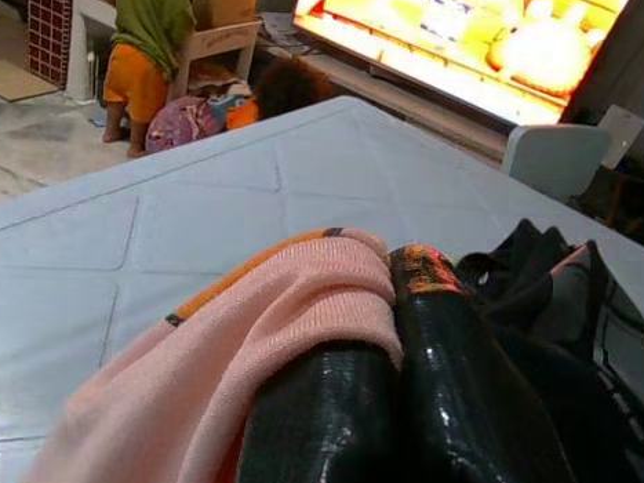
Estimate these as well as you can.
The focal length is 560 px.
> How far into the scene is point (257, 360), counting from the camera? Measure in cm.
6.8 centimetres
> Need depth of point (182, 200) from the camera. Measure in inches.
16.0 inches
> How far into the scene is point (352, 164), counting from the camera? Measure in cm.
54.0 centimetres
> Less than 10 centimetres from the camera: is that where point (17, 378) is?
nope
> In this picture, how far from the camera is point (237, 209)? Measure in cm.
41.8 centimetres
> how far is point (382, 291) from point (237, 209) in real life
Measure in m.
0.349 metres
